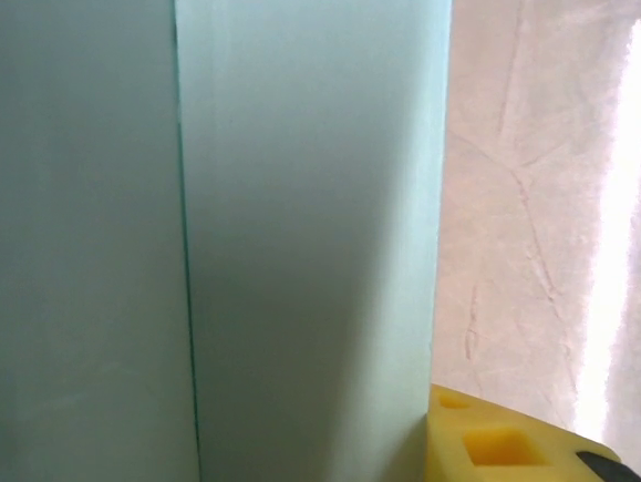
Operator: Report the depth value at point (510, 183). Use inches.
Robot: about 7.5in
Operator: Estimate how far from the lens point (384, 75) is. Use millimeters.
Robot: about 58mm
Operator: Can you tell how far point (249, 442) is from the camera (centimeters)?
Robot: about 6.4cm
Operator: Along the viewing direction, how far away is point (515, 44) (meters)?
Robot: about 0.188m
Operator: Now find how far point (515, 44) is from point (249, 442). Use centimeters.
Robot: about 19.3cm
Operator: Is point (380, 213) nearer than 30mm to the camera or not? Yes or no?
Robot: no
